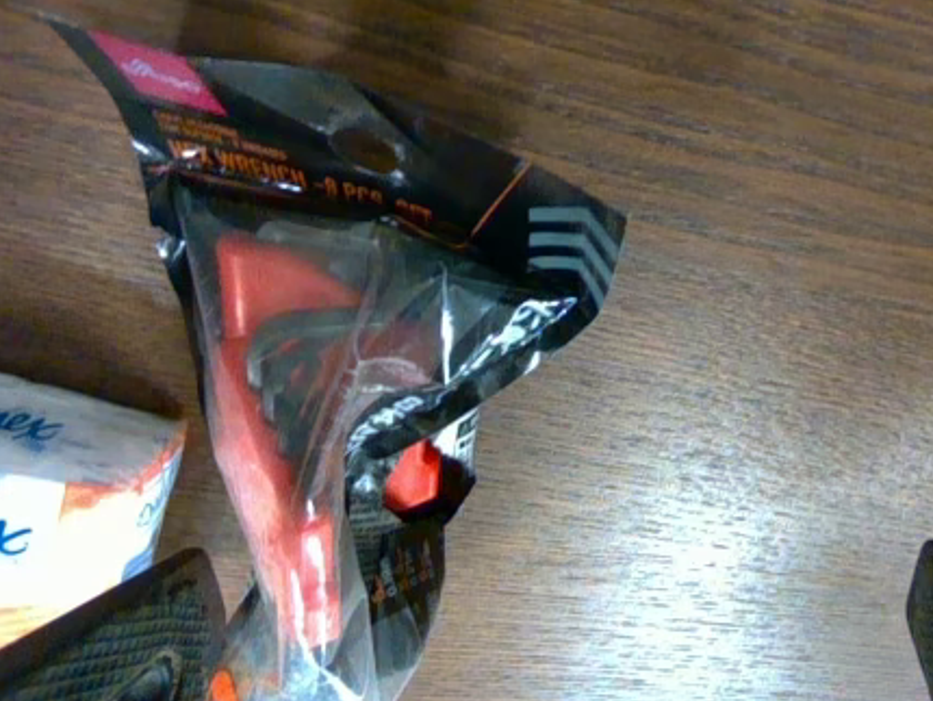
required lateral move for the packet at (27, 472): Left.
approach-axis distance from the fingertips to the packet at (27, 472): 2 cm.
